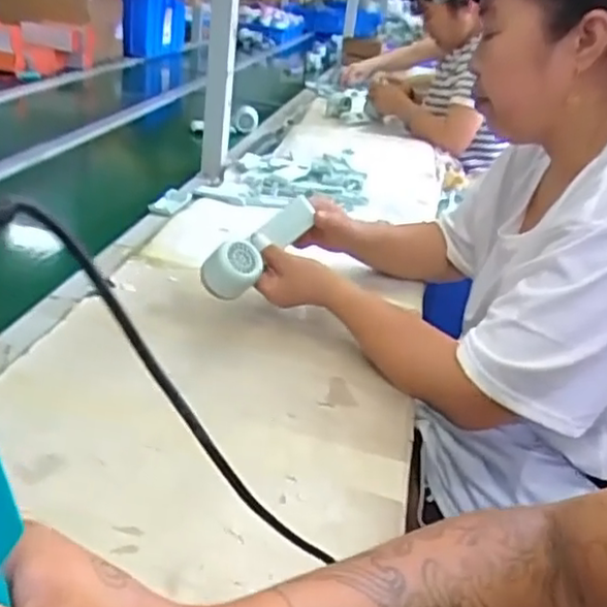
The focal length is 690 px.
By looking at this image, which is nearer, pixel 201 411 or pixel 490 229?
pixel 201 411

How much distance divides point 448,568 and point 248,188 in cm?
102.4

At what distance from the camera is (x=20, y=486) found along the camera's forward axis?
1.775ft

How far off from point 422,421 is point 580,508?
586 mm

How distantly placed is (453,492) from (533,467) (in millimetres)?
110

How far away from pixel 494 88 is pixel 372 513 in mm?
484

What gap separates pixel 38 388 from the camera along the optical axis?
2.134ft

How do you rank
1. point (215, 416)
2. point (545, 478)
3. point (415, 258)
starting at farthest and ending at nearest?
point (415, 258) → point (545, 478) → point (215, 416)

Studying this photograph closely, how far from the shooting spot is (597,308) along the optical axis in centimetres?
65.8

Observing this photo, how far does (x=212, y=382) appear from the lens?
71.1 centimetres

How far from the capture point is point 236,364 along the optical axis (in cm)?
75.4

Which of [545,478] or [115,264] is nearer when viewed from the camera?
[545,478]

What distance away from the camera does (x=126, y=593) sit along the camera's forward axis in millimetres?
248

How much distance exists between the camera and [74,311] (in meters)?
0.808

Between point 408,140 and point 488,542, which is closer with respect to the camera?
point 488,542

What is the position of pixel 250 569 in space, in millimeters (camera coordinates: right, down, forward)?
(-39, 194, 494)

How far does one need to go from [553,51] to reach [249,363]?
436 millimetres

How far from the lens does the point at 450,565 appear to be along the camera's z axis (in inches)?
13.90

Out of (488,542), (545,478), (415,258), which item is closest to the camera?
(488,542)

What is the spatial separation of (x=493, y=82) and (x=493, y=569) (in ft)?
1.892

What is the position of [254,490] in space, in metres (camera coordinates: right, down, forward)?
(-0.042, 0.157, 0.570)

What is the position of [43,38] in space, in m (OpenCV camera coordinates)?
(-0.931, -0.942, 2.466)

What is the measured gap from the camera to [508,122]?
31.24 inches
